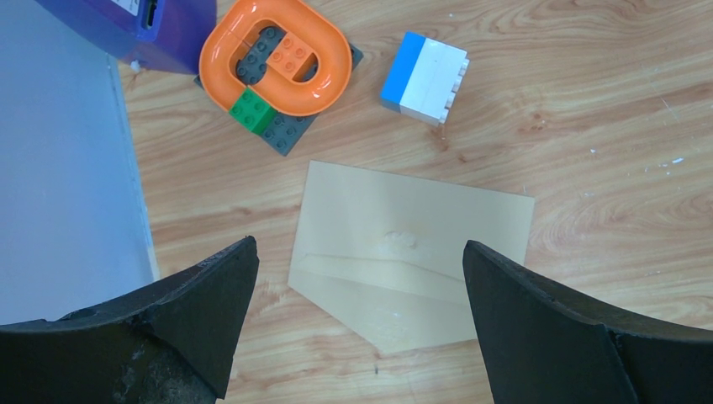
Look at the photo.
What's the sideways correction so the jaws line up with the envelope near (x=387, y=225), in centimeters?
2.4 to the right
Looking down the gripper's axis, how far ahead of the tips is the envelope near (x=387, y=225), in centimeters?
12.8
